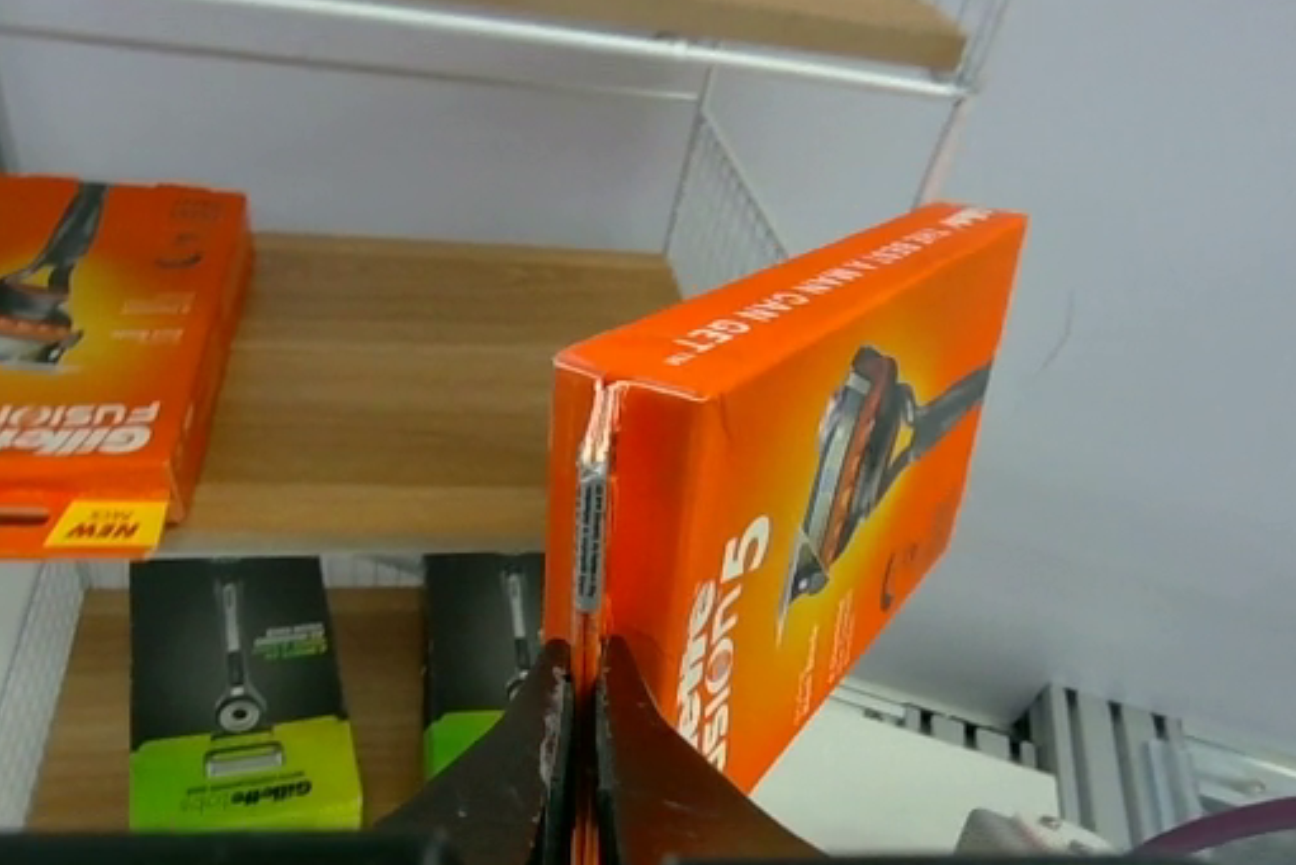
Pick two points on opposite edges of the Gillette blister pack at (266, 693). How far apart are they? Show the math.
Real size ≈ 9.6 cm
Edges: (133, 693), (341, 693)
Apparent size = 341 - 133 = 208 px
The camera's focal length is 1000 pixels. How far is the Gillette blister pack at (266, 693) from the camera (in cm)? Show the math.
Distance = focal length · real size / apparent size = 1000 · 9.6 / 208 = 46.2 cm
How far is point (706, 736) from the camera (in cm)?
16.4
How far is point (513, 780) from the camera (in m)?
0.093
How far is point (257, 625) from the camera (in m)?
0.505
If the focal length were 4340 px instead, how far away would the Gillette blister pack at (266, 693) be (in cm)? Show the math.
Distance = focal length · real size / apparent size = 4340 · 9.6 / 208 = 200.3 cm
